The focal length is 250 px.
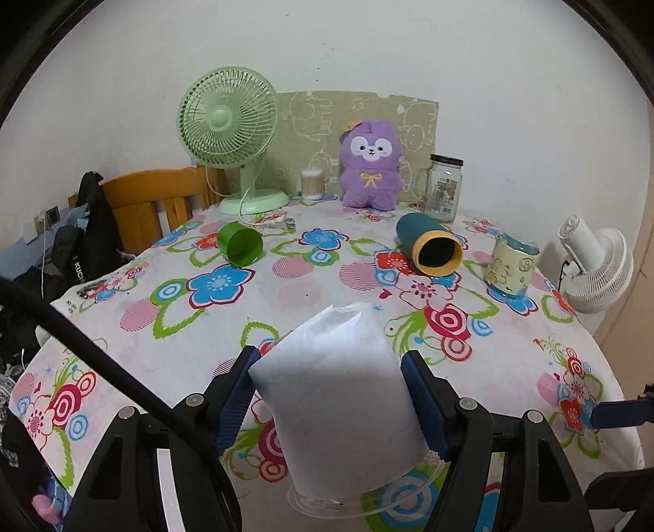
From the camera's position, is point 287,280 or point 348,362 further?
point 287,280

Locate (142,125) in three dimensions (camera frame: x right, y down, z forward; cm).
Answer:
(-62.6, -53.9, 53.4)

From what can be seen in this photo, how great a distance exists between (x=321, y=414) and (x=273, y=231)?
1.255 feet

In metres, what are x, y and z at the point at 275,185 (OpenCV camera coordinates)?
(-0.148, -0.275, 0.642)

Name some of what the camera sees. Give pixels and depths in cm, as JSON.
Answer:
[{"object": "tabletop", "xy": [310, 295], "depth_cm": 26.7}, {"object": "pale patterned mug", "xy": [510, 266], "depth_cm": 24.5}, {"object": "small green cup", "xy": [239, 243], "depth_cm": 31.0}, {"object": "white cup", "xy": [339, 401], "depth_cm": 7.9}]

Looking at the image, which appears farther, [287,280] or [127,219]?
[127,219]

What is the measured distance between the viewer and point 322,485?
0.240ft

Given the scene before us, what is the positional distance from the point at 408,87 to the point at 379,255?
471 mm

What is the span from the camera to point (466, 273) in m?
0.310

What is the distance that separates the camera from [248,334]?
21.4 centimetres

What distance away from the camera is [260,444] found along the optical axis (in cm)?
13.1

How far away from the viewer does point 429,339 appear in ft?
0.691

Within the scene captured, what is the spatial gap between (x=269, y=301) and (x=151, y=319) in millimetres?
137

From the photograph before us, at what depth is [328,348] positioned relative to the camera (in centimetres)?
8.3

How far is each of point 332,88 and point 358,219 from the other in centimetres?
36.3

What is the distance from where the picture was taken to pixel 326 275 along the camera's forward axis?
299 mm

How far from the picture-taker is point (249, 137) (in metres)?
0.398

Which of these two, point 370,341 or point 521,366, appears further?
point 521,366
